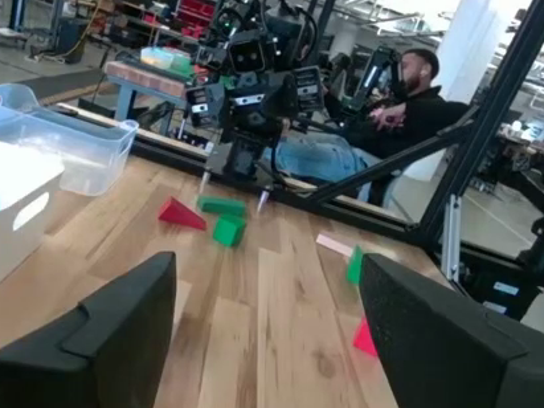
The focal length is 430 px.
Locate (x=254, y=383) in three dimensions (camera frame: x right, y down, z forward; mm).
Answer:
(-14, 144, 344)

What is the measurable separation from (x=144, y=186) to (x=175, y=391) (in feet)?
1.26

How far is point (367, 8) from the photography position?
400.4cm

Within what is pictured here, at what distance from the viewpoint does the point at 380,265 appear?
100mm

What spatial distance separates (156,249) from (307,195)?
37.2 cm

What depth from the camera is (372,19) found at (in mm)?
4006

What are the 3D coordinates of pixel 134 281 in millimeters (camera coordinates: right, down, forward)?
(-28, 15, 84)

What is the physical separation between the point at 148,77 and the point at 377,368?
5.208ft

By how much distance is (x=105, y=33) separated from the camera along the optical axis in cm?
395.4

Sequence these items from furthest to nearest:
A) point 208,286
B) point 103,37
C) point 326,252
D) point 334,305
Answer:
point 103,37, point 326,252, point 334,305, point 208,286

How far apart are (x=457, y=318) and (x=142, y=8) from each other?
439.5 cm

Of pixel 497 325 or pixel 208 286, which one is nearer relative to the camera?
pixel 497 325

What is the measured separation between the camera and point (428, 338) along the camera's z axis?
8.1 cm

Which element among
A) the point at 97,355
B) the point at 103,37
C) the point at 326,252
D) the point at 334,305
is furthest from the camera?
the point at 103,37

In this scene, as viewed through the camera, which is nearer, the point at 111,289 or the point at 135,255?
the point at 111,289

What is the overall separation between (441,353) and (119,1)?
4499 millimetres

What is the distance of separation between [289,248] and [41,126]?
35.8 cm

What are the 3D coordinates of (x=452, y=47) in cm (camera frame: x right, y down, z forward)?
(156.8, -137.6, 386.5)

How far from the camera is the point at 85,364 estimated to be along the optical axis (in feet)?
0.18

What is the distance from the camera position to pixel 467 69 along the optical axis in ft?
12.71

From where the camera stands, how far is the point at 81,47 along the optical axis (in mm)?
3968

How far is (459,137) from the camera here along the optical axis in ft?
2.44

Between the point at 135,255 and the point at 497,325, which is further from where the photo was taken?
the point at 135,255
